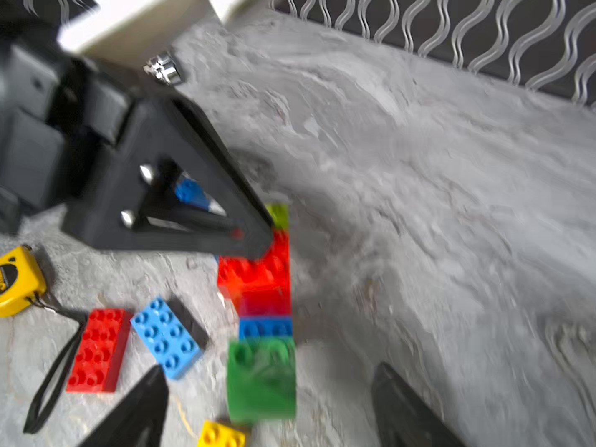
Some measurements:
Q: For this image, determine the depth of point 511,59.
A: around 17.5 inches
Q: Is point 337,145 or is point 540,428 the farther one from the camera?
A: point 337,145
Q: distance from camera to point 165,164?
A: around 4.5 inches
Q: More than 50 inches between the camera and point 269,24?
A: no
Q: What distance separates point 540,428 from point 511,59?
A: around 17.5 inches
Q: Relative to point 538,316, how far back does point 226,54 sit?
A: around 8.4 inches
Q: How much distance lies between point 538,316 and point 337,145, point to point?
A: around 10.1 inches
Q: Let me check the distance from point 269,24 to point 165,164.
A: around 20.8 inches
